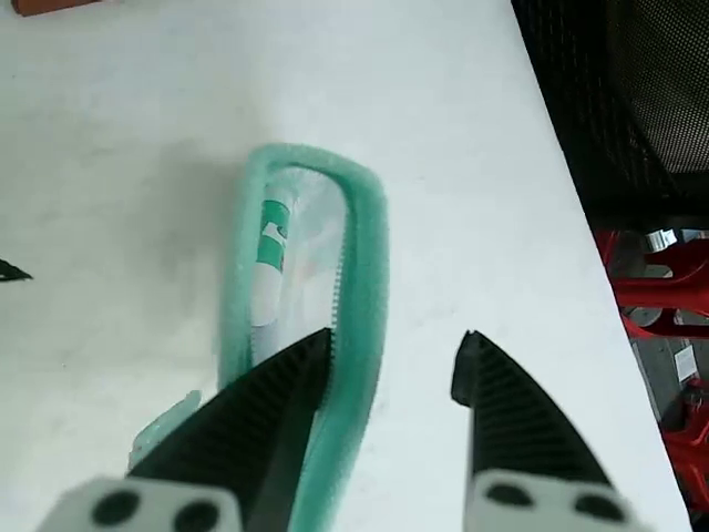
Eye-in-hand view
(1) Is the point at x=29, y=294 farther from the camera than the point at x=676, y=386?
Solution: no
(2) depth of the point at x=124, y=355
Solution: I'd say 28.7 centimeters.
(3) Seen from the camera, which is farther off, the point at x=575, y=120 or the point at x=242, y=191?
Solution: The point at x=575, y=120, by depth.
(4) Please determine how far apart the point at x=245, y=118 and the point at x=242, y=191 are.
Solution: Around 4.7 centimeters.
(5) Depth order question: does the point at x=692, y=397 come after the point at x=245, y=118 going away from the camera?
Solution: yes
